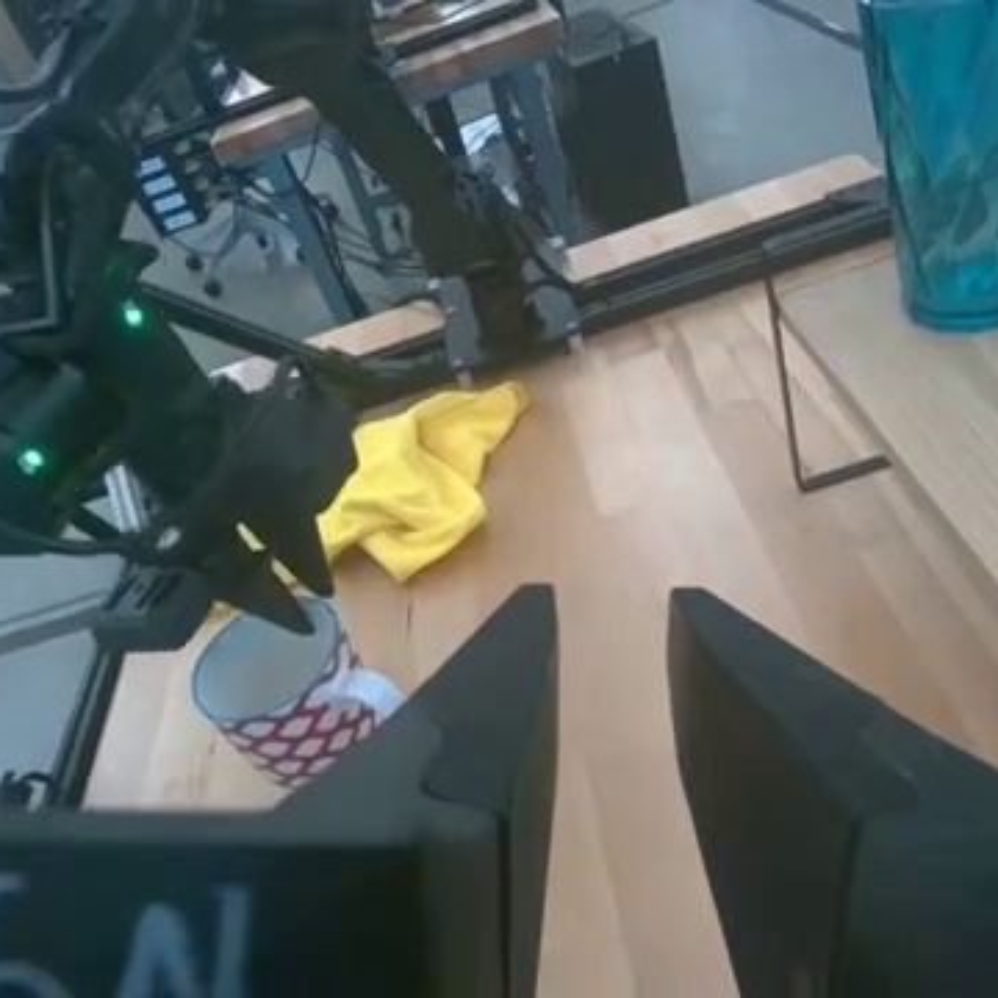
Say how the jaws should travel, in their own frame, to arrive at the tall teal translucent tumbler.
A: 7 in to the left, then 4 in down, then 12 in forward B: 7 in to the left, then 4 in up, then 12 in forward C: 7 in to the right, then 4 in down, then 12 in forward D: 7 in to the right, then 4 in up, then 12 in forward
Answer:
D: 7 in to the right, then 4 in up, then 12 in forward
